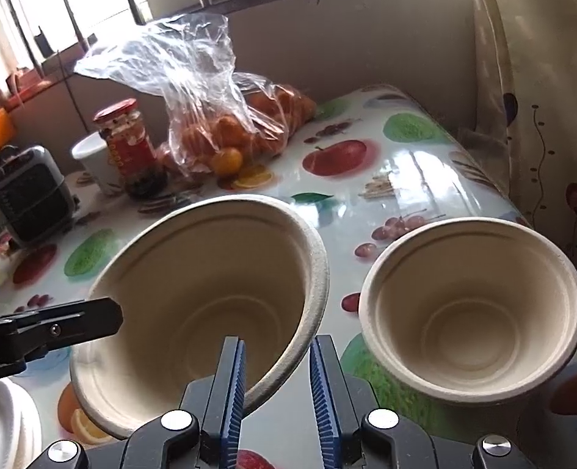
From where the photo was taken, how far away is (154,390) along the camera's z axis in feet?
0.55

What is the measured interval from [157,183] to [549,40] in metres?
0.55

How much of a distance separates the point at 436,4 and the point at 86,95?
0.73 meters

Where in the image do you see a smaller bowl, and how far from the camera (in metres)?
[469,311], 0.227 metres

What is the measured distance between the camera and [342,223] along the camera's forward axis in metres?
0.35

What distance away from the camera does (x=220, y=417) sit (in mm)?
80

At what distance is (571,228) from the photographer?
0.40m

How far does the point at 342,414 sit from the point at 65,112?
0.87 metres

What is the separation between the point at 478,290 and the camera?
228 millimetres

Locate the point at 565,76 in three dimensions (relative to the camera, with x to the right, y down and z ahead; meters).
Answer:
(0.335, -0.194, 0.334)

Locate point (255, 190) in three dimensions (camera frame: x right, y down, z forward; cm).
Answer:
(-3.9, -5.1, 43.9)

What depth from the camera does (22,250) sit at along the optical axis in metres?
0.49

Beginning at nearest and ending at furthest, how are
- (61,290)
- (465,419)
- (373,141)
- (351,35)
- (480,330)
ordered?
(465,419), (480,330), (61,290), (373,141), (351,35)

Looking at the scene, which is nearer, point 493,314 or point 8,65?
point 493,314

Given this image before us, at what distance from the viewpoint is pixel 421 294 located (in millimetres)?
234

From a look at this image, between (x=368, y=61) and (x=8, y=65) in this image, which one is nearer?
(x=368, y=61)

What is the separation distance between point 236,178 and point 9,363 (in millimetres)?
406

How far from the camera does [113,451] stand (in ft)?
0.22
